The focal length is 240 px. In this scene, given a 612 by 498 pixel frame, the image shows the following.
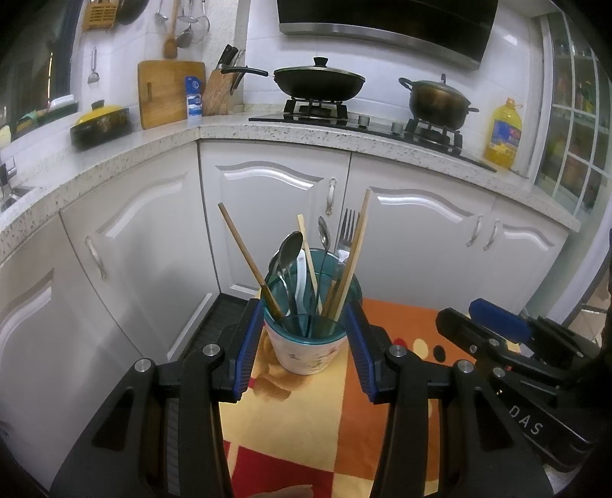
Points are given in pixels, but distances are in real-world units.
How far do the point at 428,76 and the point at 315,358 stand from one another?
119.7 cm

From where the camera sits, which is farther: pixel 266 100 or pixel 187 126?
pixel 266 100

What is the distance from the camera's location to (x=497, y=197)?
48.9cm

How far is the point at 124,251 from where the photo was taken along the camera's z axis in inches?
17.12

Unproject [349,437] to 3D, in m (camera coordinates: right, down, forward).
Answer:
(0.062, 0.244, 0.233)

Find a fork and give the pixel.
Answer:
[346, 230]

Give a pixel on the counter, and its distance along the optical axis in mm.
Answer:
(306, 132), 524 mm

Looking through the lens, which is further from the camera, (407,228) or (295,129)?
(407,228)

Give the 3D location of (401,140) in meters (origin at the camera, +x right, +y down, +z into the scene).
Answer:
(0.265, -0.298, 0.546)

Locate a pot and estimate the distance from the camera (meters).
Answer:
(438,102), 0.567 meters

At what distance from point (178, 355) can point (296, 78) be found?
1.024 meters

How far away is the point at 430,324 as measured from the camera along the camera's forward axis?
39.4cm

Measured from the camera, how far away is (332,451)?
217 mm

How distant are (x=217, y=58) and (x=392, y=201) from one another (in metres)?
1.015

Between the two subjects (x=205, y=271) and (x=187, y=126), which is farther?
(x=205, y=271)

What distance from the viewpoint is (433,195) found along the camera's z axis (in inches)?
21.78

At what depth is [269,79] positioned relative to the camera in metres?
0.935

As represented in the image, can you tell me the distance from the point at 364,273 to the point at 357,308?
0.671m

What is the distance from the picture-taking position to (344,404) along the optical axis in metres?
0.274

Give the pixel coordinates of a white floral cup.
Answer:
(306, 354)

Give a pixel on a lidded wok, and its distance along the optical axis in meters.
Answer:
(319, 81), 0.595 meters

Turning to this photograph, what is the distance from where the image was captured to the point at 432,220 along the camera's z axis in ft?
1.941

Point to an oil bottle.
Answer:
[503, 134]
